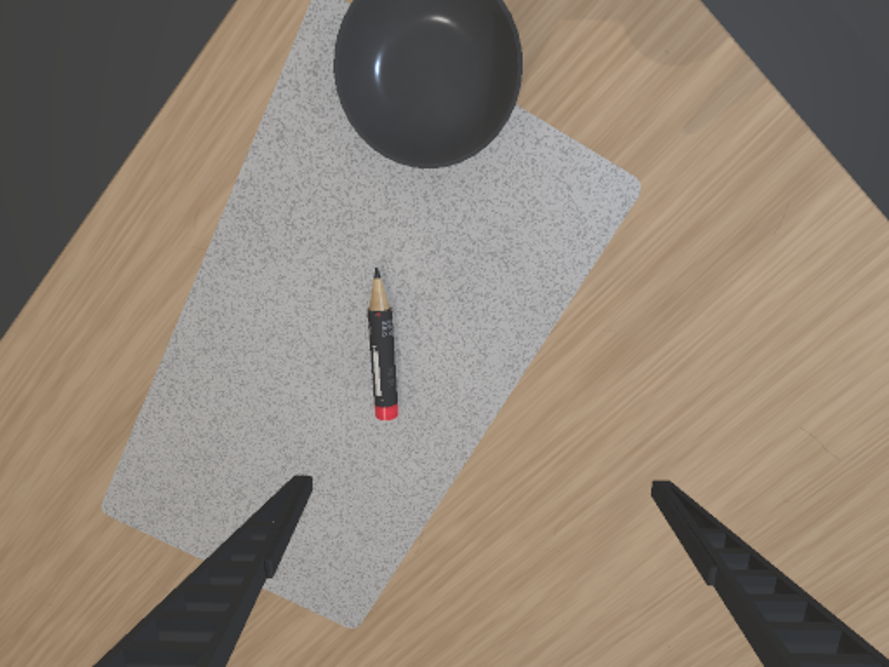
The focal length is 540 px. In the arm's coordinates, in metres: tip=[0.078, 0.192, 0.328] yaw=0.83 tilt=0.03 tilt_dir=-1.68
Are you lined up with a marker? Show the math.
Marker: at (382, 351)
Where the gripper would land: (473, 301)
Gap right in the picture: about -0.068 m
Gap up in the picture: about -0.035 m
Picture right, in the arm's axes = (cos(yaw), sin(yaw)) = (cos(0.83), sin(0.83)) = (0.675, 0.738)
Picture up, in the arm's axes = (-sin(yaw), cos(yaw)) = (-0.738, 0.675)
Move = gap right * picture right + gap up * picture up = -0.068 * (0.675, 0.738) + (-0.035) * (-0.738, 0.675) = (-0.020, -0.074) m
Goal = tip + move = (0.078, 0.192) + (-0.020, -0.074) = (0.058, 0.118) m
Distance to move = sqrt((-0.020)^2 + (-0.074)^2) = 0.077 m
Lined up (within 0.02 m)? 0.077 >= 0.02, so no
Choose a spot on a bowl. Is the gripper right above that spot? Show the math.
Bowl: at (428, 77)
Where the gripper would land: (473, 301)
Gap right in the picture: about -0.034 m
Gap up in the picture: about 0.157 m
Picture right, in the arm's axes = (cos(yaw), sin(yaw)) = (cos(0.83), sin(0.83)) = (0.675, 0.738)
Picture up, in the arm's axes = (-sin(yaw), cos(yaw)) = (-0.738, 0.675)
Move = gap right * picture right + gap up * picture up = -0.034 * (0.675, 0.738) + 0.157 * (-0.738, 0.675) = (-0.139, 0.081) m
Goal = tip + move = (0.078, 0.192) + (-0.139, 0.081) = (-0.061, 0.273) m
Distance to move = sqrt((-0.139)^2 + 0.081^2) = 0.161 m
Lined up (within 0.02 m)? 0.161 >= 0.02, so no
